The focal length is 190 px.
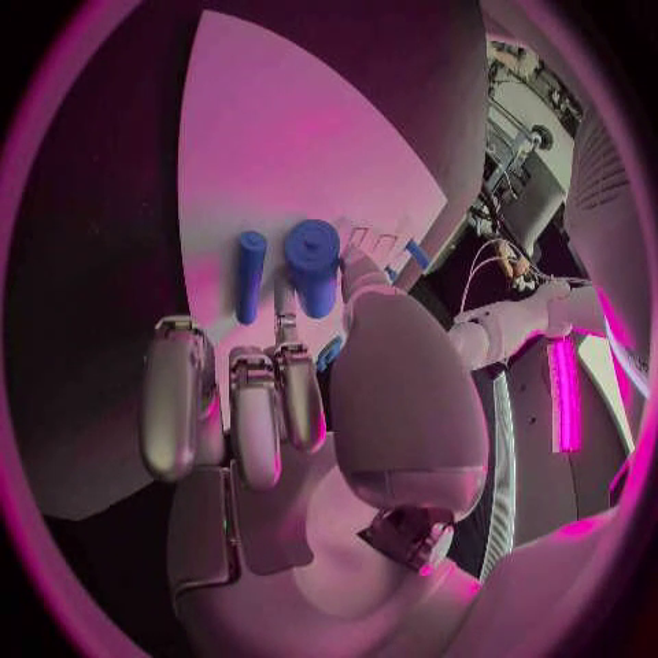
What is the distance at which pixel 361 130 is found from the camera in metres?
0.09

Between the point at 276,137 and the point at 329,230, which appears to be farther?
the point at 329,230

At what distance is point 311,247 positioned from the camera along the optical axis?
11.2 centimetres

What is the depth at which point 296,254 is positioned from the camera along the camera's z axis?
111 millimetres

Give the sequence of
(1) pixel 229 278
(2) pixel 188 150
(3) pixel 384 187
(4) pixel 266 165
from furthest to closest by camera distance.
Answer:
(3) pixel 384 187 → (1) pixel 229 278 → (4) pixel 266 165 → (2) pixel 188 150

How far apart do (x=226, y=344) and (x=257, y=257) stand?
8.0cm

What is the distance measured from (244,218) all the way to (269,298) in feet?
0.20

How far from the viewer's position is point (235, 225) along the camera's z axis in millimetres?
80

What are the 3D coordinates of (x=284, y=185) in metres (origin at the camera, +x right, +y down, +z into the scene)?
(-0.021, -0.059, 0.084)

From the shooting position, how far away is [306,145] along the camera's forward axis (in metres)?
0.07

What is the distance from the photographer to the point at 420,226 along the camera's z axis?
0.26 m

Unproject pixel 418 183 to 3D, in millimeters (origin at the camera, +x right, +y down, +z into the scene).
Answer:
(105, -130, 166)

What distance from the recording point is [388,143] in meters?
0.10

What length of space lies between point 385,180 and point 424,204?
13.0 centimetres

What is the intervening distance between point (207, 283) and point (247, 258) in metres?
0.03

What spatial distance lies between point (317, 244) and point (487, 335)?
42.8cm

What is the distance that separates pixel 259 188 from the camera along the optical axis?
0.08 meters

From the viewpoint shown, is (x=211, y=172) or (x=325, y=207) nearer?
(x=211, y=172)

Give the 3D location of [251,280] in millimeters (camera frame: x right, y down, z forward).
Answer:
(-38, -20, 92)

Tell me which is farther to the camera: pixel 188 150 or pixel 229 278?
pixel 229 278

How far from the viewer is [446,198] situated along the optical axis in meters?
0.26

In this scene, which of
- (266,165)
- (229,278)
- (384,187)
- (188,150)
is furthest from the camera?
(384,187)

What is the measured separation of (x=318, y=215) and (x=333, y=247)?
0.84 inches
